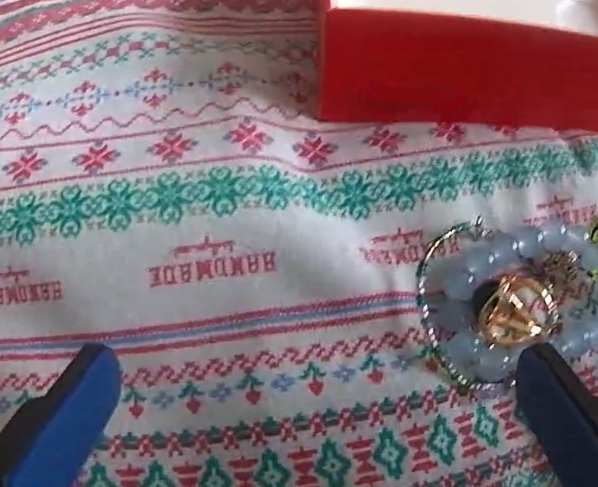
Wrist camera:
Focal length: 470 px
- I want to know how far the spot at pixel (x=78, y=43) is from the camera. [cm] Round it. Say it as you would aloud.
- eighteen centimetres
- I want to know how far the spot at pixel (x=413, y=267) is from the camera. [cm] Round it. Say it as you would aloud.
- sixteen centimetres
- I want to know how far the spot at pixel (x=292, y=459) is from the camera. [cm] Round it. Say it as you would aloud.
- thirteen centimetres
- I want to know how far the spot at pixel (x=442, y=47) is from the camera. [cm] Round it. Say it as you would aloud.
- fifteen centimetres
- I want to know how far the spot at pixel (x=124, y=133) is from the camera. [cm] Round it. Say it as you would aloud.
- sixteen centimetres
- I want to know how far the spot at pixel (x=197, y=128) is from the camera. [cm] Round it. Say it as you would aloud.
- seventeen centimetres
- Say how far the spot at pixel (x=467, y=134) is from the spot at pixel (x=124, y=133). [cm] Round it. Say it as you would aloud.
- fourteen centimetres
